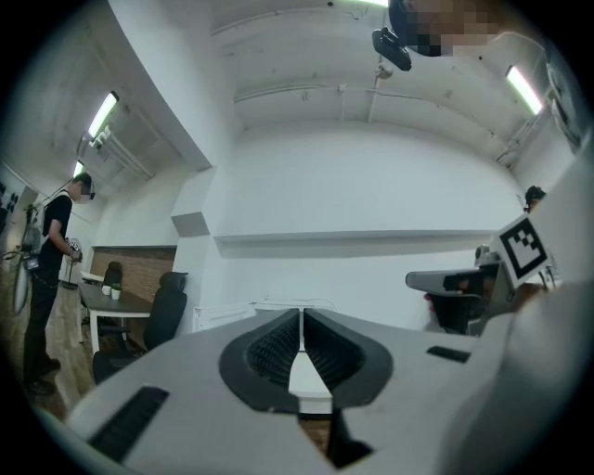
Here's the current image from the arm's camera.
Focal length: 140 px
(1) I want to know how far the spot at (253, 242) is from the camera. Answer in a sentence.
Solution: The spot at (253, 242) lies at roughly 1157 millimeters from the camera.
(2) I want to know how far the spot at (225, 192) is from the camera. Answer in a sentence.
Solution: The spot at (225, 192) lies at roughly 1216 millimeters from the camera.
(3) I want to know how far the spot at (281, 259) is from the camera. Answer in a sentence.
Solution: The spot at (281, 259) lies at roughly 1075 millimeters from the camera.
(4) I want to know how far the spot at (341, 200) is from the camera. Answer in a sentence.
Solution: The spot at (341, 200) lies at roughly 1003 millimeters from the camera.
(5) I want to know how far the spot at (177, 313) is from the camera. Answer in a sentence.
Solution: The spot at (177, 313) lies at roughly 628 millimeters from the camera.
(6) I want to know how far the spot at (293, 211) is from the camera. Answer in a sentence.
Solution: The spot at (293, 211) lies at roughly 1025 millimeters from the camera.
